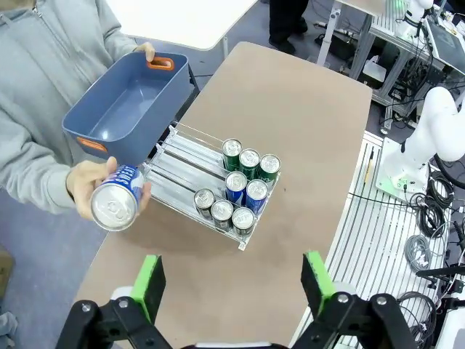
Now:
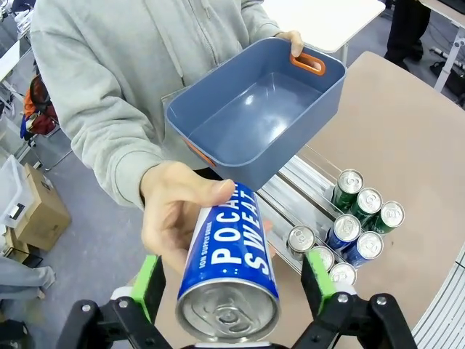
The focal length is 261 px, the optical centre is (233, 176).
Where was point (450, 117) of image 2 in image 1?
[320, 80]
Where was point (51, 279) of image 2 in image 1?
[15, 323]
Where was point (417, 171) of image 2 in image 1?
[294, 130]
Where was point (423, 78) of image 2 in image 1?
[305, 53]
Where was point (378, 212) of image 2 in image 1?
[258, 164]
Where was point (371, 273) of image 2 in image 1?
[273, 216]
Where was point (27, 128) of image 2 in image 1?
out of view
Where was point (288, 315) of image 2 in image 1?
[216, 266]
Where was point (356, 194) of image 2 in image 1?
[238, 155]
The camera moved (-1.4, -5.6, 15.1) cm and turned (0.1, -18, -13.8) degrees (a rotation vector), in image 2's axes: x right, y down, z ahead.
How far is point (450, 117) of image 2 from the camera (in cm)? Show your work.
Match in image 1: (320, 80)
Lens distortion: too large to triangulate
Estimated depth ≈ 62.5 cm
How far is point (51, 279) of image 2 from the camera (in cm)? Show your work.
Match in image 1: (15, 323)
Lens distortion: too large to triangulate
Estimated depth ≈ 156.8 cm
